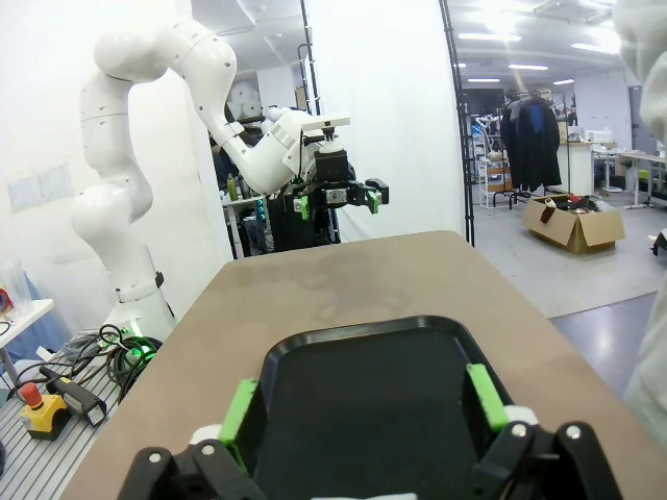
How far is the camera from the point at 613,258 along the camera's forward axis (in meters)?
2.612

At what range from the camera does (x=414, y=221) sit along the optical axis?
1699mm

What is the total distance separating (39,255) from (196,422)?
2197 mm

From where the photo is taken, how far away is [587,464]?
0.226 ft

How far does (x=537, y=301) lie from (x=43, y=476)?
2623 mm

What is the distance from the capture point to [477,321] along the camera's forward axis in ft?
1.580

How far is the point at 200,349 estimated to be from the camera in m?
0.539

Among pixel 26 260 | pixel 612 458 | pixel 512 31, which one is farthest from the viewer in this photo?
pixel 512 31

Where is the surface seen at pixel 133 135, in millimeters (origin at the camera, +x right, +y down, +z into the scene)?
(-930, -608, 1605)

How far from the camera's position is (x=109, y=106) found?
627 millimetres

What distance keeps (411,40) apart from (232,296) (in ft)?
4.448

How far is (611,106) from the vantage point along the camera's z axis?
4591mm

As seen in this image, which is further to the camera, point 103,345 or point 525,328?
point 103,345

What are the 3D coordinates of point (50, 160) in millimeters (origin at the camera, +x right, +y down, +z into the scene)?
(-1539, -563, 1673)

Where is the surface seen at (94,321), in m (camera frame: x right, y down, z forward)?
(-1.430, 0.365, 2.022)

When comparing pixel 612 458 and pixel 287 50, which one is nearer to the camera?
pixel 612 458

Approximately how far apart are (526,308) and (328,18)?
1458 millimetres

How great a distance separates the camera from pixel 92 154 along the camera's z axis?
2.130 ft

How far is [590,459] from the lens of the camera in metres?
0.070

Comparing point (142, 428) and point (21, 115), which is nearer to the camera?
point (142, 428)

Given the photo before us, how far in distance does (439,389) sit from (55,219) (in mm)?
2226

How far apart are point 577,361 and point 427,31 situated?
1553mm

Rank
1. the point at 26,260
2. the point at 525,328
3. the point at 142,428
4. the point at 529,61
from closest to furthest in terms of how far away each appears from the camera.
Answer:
the point at 142,428 < the point at 525,328 < the point at 26,260 < the point at 529,61
